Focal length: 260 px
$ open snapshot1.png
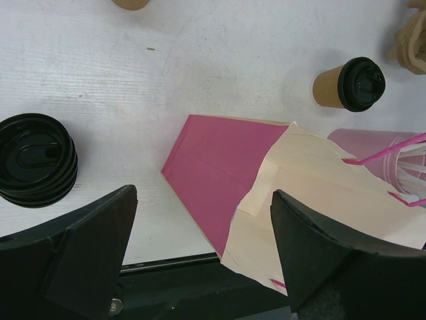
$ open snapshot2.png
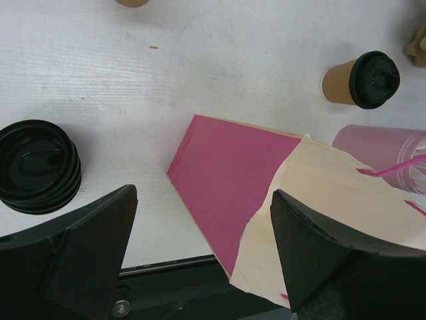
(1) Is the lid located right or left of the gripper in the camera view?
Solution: right
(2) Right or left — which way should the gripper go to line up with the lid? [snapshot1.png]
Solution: right
